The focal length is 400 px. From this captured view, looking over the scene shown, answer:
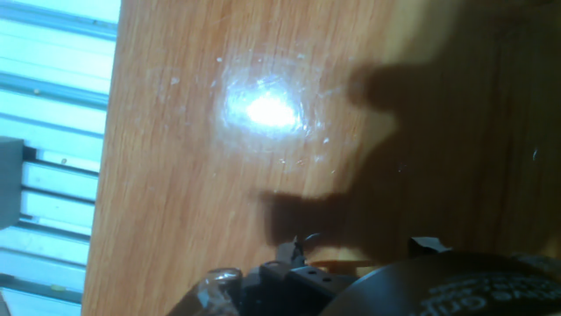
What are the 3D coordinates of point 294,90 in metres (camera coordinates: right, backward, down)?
(0.005, -0.249, -0.044)

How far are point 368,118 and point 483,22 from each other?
87 mm

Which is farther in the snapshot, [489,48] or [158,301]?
[158,301]

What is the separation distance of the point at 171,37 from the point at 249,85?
2.24 inches

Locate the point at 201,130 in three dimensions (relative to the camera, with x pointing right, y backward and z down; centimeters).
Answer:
(-5.5, -25.6, -1.9)

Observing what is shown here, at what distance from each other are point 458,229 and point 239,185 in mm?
143

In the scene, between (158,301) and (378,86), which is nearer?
(378,86)

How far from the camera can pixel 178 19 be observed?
0.812 ft

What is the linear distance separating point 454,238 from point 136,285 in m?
0.213

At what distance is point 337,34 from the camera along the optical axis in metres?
0.244

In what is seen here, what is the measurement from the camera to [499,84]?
242mm

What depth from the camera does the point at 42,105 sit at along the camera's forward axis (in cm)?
26.1

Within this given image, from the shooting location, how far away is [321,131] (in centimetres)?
25.2

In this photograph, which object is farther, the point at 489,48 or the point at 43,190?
the point at 43,190

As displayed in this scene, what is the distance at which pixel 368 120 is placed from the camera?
24.9cm

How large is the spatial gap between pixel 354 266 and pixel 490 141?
0.380ft

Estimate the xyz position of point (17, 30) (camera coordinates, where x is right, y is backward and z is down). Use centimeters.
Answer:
(-17.2, -25.4, -8.4)

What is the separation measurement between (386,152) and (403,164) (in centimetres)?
1.4

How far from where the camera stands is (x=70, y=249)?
0.274 m

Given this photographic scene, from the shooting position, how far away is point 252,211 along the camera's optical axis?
261mm

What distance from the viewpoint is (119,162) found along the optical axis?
0.261 m
